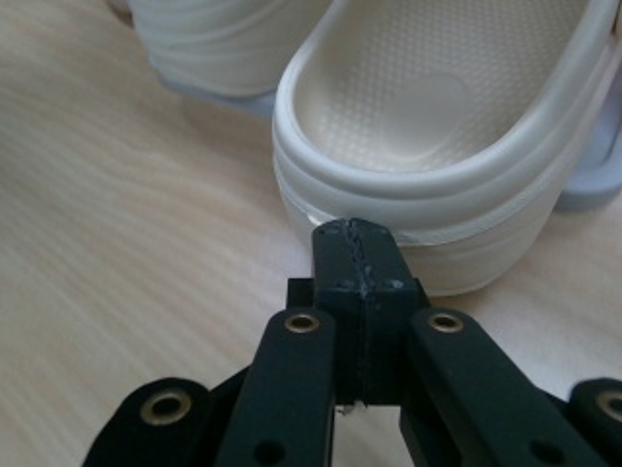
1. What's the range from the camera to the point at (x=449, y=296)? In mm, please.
139 millimeters
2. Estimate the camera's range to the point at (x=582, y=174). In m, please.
0.147 meters
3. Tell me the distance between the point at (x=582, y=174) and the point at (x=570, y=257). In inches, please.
1.2 inches
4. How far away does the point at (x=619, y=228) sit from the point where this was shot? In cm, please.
14.7 centimeters
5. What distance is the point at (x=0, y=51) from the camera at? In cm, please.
29.7 centimeters
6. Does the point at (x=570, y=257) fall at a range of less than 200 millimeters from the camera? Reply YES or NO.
YES
